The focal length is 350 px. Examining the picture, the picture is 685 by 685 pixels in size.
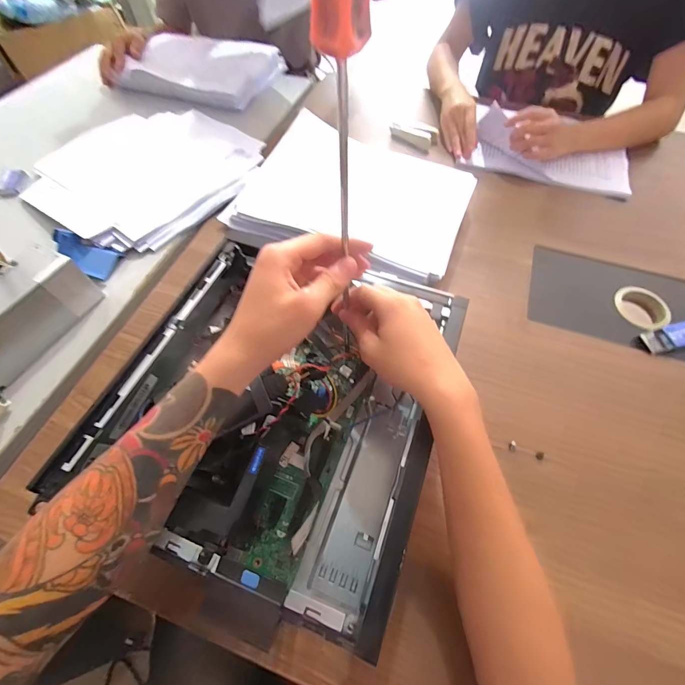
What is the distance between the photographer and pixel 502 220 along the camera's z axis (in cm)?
55.6

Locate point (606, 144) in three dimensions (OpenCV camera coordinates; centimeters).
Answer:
(50.3, -37.8, 64.9)

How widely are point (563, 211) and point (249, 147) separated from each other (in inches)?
22.45

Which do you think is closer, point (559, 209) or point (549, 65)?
point (559, 209)

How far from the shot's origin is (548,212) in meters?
0.571

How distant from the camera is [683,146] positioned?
69.0 cm

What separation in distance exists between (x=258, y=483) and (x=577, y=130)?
75.5 cm

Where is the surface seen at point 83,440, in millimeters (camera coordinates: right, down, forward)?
(-224, 84, 306)

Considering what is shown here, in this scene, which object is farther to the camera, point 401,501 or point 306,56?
point 306,56

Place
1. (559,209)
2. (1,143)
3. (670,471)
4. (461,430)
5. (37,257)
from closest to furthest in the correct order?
(461,430) → (670,471) → (37,257) → (559,209) → (1,143)

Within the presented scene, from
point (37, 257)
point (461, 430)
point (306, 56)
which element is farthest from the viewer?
point (306, 56)

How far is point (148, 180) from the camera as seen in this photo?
0.623m

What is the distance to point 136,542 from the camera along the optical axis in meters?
0.235

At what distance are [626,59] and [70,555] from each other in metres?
1.139

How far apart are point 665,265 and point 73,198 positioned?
0.982 m

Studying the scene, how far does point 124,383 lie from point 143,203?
17.37 inches

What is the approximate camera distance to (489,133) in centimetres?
64.8

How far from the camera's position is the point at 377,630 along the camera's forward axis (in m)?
0.232

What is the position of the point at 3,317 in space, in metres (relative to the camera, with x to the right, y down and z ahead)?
(-0.375, -0.028, 0.392)

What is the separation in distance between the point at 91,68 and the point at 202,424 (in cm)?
108.9

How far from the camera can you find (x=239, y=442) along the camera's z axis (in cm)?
32.6

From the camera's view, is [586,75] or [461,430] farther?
[586,75]

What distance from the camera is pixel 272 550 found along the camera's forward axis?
0.331 meters
